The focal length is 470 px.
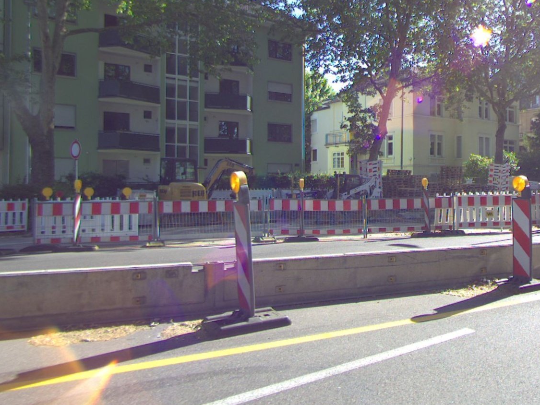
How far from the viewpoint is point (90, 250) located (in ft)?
35.7

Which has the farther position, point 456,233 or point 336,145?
point 336,145

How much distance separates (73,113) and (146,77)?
495 cm

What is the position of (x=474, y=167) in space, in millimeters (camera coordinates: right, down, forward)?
(17065, -2794, 37582)

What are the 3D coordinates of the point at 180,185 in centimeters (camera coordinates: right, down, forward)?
(-336, -65, 1881)

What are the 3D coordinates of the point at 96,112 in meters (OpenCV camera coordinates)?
(-9.92, -5.09, 28.71)

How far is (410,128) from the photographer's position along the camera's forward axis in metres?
40.0

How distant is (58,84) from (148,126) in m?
5.44

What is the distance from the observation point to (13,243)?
1225cm

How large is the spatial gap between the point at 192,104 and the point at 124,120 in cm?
424

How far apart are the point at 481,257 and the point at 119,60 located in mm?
27182

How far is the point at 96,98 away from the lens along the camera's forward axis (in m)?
28.7

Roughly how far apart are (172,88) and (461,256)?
26.0 metres

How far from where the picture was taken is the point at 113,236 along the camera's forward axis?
1143 centimetres

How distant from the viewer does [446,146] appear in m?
42.6

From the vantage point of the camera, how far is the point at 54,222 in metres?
15.8

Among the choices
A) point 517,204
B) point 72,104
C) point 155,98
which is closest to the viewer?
point 517,204

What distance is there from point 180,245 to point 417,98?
114ft

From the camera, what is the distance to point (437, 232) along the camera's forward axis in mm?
11847

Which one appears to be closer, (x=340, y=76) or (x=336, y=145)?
(x=340, y=76)

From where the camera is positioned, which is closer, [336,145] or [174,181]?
[174,181]

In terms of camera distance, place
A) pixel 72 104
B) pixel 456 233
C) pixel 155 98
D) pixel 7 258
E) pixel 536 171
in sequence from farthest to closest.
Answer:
pixel 536 171 > pixel 155 98 > pixel 72 104 > pixel 456 233 > pixel 7 258

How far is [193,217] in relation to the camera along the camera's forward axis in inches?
760
